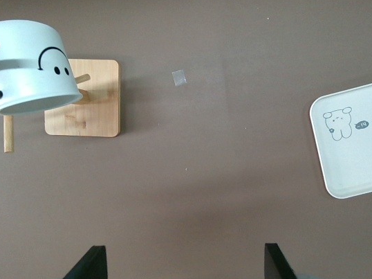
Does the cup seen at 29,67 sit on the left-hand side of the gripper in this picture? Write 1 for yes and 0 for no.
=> 1
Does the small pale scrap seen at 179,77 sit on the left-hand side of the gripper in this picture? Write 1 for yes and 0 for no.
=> 1
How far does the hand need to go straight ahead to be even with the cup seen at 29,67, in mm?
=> 133 millimeters ahead.
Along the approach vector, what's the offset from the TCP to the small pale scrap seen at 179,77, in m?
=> Roughly 0.408 meters.
